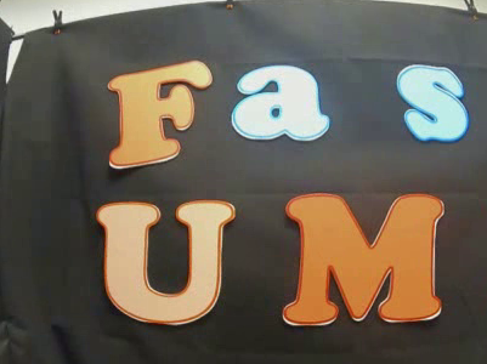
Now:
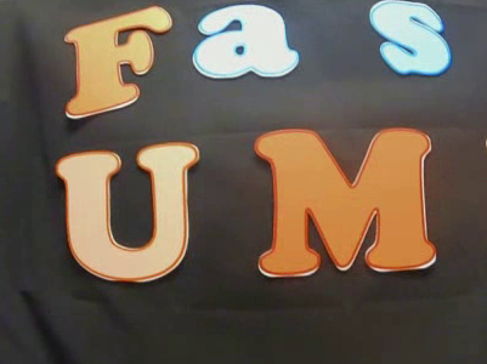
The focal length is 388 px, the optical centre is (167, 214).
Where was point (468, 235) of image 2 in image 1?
[471, 290]
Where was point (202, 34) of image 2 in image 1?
[240, 93]
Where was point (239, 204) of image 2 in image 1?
[268, 259]
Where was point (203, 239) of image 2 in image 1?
[233, 289]
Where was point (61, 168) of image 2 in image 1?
[101, 215]
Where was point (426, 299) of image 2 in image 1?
[430, 346]
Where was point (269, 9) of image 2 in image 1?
[303, 71]
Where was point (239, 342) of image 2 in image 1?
out of view
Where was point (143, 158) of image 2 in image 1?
[182, 212]
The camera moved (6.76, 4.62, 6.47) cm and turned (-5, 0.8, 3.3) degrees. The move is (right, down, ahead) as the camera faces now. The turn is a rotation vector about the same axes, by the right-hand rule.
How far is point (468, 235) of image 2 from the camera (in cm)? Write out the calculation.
In image 1: (471, 290)
Lens distortion: too large to triangulate
Depth by eye ≈ 62.9 cm
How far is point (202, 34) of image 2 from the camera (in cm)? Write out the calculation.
In image 1: (240, 93)
Lens distortion: too large to triangulate
Depth by eye ≈ 80.8 cm
